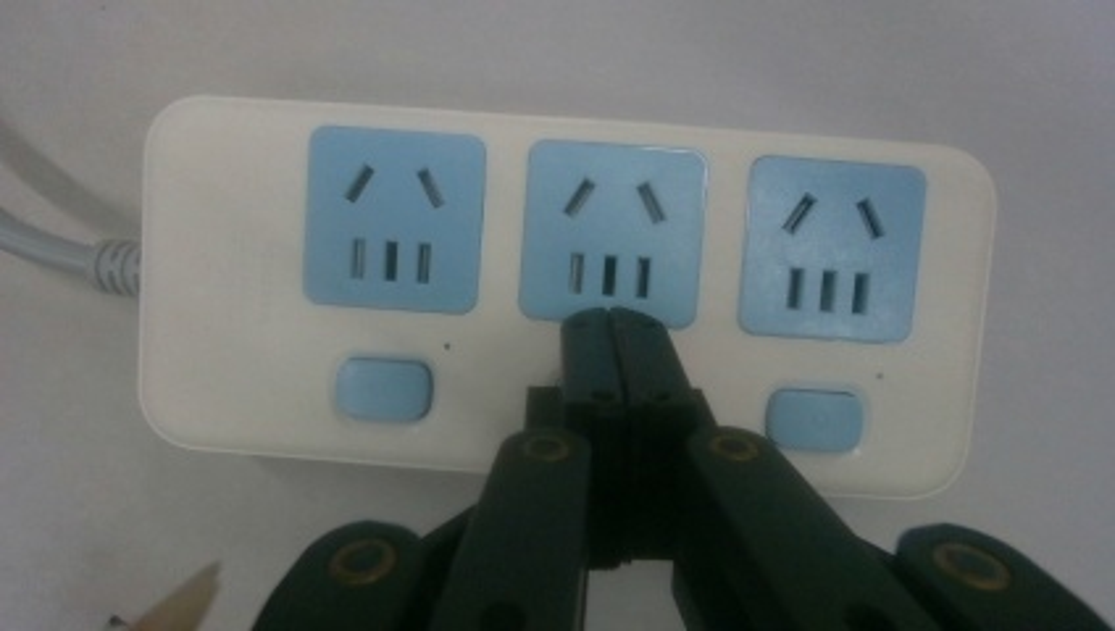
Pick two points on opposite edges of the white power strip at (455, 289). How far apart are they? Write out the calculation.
Physical span: about 16.2 cm
Edges: (143, 270), (978, 323)
Span in pixels = sqrt((978 - 143)^2 + (323 - 270)^2) = 837 px
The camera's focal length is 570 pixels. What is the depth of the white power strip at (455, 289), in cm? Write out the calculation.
Distance from the camera = focal length * physical span / span in pixels = 570 * 16.2 / 837 = 11.0 cm
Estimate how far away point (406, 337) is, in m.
0.11
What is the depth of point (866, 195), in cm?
10.7
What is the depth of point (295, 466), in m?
0.14
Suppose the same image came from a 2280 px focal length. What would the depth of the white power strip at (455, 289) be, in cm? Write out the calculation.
Distance from the camera = focal length * physical span / span in pixels = 2280 * 16.2 / 837 = 44.1 cm
